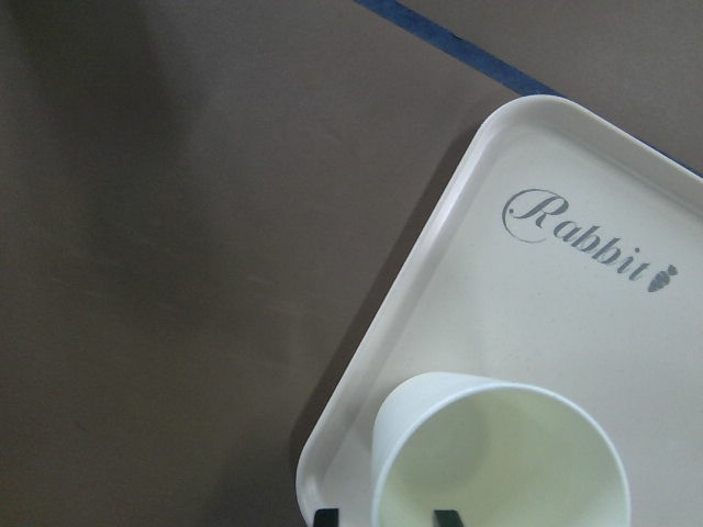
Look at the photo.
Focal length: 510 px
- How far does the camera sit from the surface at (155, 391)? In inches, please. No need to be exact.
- Around 9 inches.
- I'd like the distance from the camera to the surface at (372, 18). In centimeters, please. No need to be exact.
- Close to 24 centimeters.
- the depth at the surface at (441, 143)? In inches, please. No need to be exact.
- About 9 inches from the camera.
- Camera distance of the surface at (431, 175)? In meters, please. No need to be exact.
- 0.24 meters.
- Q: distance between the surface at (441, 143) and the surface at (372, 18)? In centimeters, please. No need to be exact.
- About 7 centimeters, straight-line.
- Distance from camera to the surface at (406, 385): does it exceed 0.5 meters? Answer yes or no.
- no
